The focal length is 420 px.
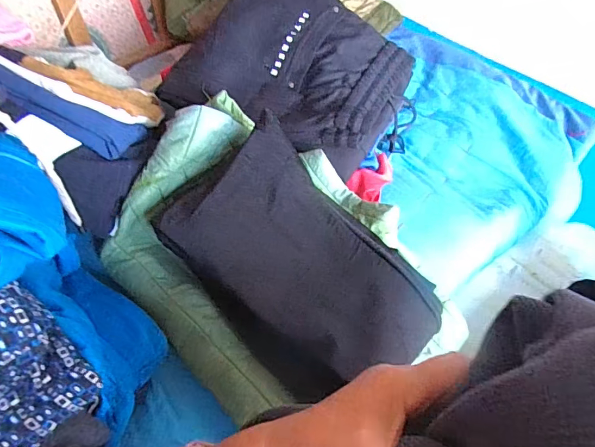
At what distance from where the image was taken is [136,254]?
0.490 meters

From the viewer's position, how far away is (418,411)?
212 mm

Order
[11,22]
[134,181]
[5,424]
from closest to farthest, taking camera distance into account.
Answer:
[5,424]
[11,22]
[134,181]

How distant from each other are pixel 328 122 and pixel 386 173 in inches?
5.10

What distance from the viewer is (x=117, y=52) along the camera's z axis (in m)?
1.008

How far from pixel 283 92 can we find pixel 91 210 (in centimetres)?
31.7

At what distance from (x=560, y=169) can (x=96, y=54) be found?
31.09 inches

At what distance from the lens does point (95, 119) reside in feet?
1.597

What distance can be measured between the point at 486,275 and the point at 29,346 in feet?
2.140

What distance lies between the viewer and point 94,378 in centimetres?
25.7

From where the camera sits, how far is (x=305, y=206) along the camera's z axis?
48.0 centimetres

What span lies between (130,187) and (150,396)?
0.236m

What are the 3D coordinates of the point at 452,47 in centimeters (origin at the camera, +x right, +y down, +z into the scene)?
(35.5, -40.3, 94.6)

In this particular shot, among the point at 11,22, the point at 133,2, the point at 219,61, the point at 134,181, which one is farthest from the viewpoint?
the point at 133,2

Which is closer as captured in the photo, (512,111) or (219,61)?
(219,61)

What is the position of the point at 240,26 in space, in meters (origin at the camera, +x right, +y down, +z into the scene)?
(-0.089, -0.307, 0.649)

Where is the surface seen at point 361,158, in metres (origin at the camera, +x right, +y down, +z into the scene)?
(0.094, -0.094, 0.604)

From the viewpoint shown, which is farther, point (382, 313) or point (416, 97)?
point (416, 97)

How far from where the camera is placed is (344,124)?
0.570 m

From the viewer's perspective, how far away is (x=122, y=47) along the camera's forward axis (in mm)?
1011

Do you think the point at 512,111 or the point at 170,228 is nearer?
the point at 170,228

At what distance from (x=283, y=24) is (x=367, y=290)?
17.64 inches

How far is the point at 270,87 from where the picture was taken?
627 mm
